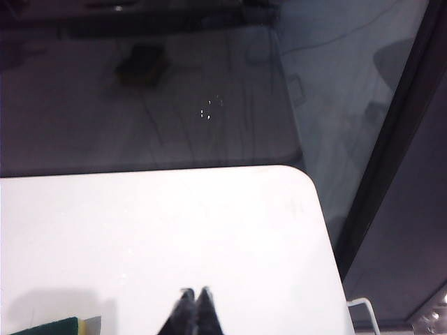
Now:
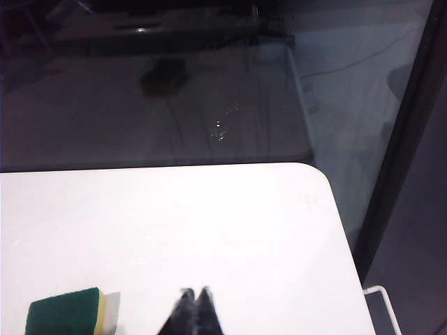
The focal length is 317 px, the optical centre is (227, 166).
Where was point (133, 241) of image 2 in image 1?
[113, 258]
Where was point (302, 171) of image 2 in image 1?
[289, 176]
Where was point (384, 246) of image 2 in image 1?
[368, 242]
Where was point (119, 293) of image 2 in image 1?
[100, 317]
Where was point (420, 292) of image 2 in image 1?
[400, 281]
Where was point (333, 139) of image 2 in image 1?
[320, 141]
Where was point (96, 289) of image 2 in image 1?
[75, 318]
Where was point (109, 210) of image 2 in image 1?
[86, 222]
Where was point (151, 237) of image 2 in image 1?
[132, 253]
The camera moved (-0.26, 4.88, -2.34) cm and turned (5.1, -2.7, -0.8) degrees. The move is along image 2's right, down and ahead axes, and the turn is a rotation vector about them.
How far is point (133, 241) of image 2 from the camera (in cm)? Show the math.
Same point in image 1: (113, 258)
Lens distortion: small
Corrected for the turn = (113, 258) rotated by (-5.1, 2.7, 0.8) degrees = (125, 286)
Parallax in y = 286 - 241 = 45 px
Pixels from centre = 286 - 166 = 120 px
Depth = (focal length * move down - pixels from centre * move ahead) / parallax = (317 * 4.88 - 120 * (-2.34)) / 45 = (1546.96 - (-280.8)) / 45 = 1827.76 / 45 = 40.6 cm
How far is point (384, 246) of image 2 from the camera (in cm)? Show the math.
Same point in image 1: (368, 242)
Lens distortion: small
Corrected for the turn = (368, 242) rotated by (-5.1, 2.7, 0.8) degrees = (389, 277)
Parallax in y = 277 - 246 = 31 px
Pixels from centre = 277 - 166 = 111 px
Depth = (focal length * move down - pixels from centre * move ahead) / parallax = (317 * 4.88 - 111 * (-2.34)) / 31 = (1546.96 - (-259.74)) / 31 = 1806.7 / 31 = 58.3 cm
